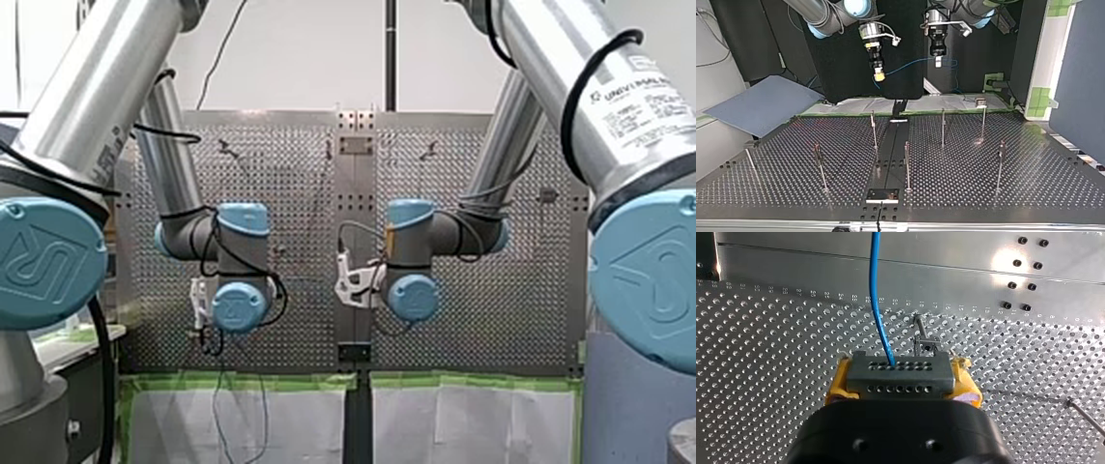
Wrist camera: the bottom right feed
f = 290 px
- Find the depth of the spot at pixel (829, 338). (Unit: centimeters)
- 47.3 centimeters.
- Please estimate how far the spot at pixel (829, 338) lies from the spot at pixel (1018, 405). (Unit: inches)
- 13.8 inches.
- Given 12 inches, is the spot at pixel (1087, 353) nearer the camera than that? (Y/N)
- N.
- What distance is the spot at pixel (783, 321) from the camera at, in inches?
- 18.2 inches.
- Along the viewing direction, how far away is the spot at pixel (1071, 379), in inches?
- 19.7 inches.
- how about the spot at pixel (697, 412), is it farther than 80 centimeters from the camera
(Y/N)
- N.
